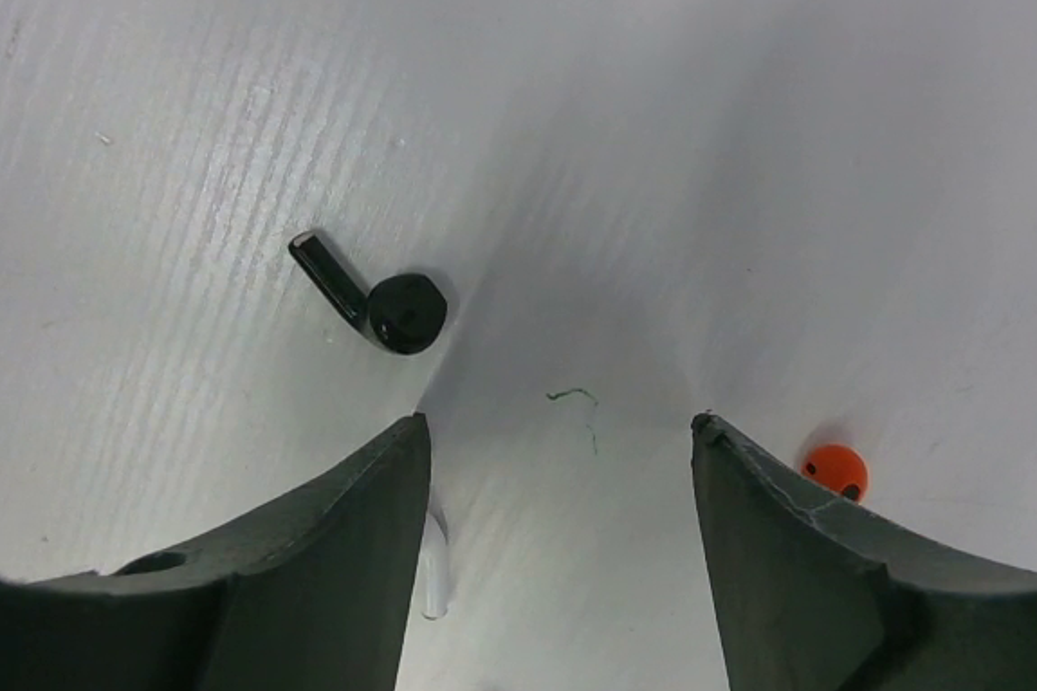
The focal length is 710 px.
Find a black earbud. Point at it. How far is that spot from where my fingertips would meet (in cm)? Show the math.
Where the fingertips would meet: at (561, 428), depth ≈ 14.9 cm
Black earbud: at (403, 309), depth ≈ 13.6 cm
Forward = object depth − fingertip depth = 13.6 − 14.9 = -1.3 cm
Right of the fingertips ≈ -3.0 cm
Down from the fingertips ≈ -2.4 cm
Straight-line distance = √(forward² + right² + down²) = √((-1.3)² + (-3.0)² + (-2.4)²) = 4.1 cm
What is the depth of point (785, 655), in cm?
8.8
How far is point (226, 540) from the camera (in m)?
0.083
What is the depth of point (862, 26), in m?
0.135
